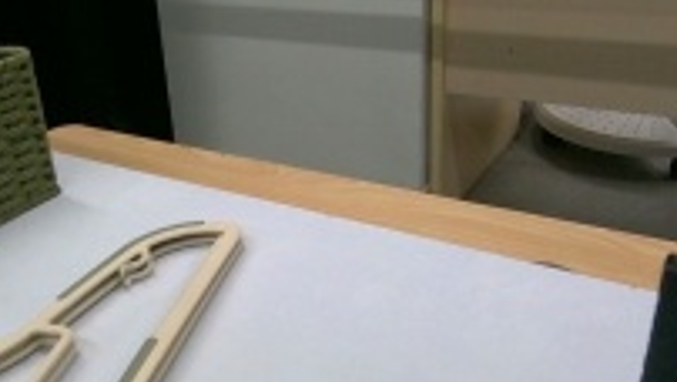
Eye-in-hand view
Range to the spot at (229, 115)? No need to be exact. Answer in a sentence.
The distance from the camera to the spot at (229, 115) is 174 centimetres.
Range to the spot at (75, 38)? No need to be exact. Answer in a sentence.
The distance from the camera to the spot at (75, 38) is 140 centimetres.
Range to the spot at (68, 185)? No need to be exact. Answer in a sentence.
The distance from the camera to the spot at (68, 185) is 59 centimetres.
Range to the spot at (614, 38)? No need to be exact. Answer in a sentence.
The distance from the camera to the spot at (614, 38) is 141 centimetres.
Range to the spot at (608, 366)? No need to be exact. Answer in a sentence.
The distance from the camera to the spot at (608, 366) is 37 centimetres.
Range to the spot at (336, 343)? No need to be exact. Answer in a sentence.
The distance from the camera to the spot at (336, 343) is 39 centimetres.
